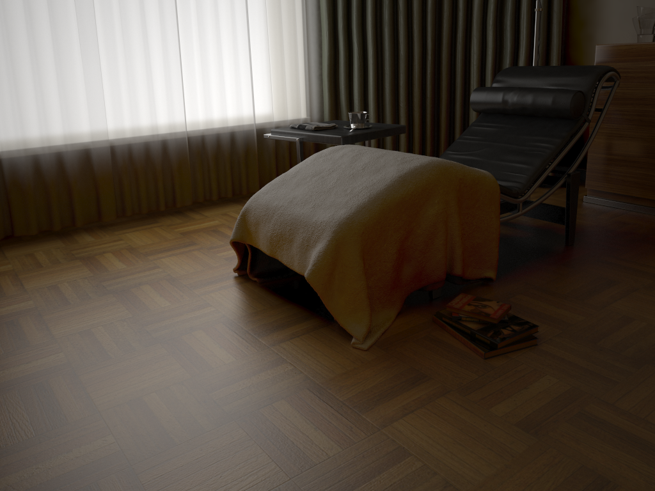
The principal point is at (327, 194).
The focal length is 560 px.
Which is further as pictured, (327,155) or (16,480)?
(327,155)

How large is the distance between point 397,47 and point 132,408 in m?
2.87

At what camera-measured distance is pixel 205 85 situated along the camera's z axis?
3.35m

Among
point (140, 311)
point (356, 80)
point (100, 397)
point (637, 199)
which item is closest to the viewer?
point (100, 397)

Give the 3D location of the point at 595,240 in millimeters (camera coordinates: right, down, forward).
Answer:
(1257, 216, 2652)

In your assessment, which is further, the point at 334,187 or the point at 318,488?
the point at 334,187

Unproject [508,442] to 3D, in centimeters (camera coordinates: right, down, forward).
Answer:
(42, 57, 131)

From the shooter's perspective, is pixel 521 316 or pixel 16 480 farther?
pixel 521 316

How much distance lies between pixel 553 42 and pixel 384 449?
298 centimetres

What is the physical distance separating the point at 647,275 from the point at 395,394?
1322mm

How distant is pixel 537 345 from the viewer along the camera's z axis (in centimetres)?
173

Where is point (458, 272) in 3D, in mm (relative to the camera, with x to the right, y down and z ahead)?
(473, 280, 2044)

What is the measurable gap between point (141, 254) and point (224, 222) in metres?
0.59

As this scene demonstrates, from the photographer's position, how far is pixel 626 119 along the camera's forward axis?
9.98 feet

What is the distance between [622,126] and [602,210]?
1.53 ft

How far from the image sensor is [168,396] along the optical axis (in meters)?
1.54

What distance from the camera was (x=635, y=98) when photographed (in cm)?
299

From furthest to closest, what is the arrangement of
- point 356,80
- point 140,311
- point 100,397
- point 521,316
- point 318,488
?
1. point 356,80
2. point 140,311
3. point 521,316
4. point 100,397
5. point 318,488

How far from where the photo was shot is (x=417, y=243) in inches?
77.6

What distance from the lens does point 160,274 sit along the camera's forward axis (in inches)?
95.3

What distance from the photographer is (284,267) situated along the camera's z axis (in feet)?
7.69

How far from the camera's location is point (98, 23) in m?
2.99

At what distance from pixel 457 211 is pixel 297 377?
2.77 ft
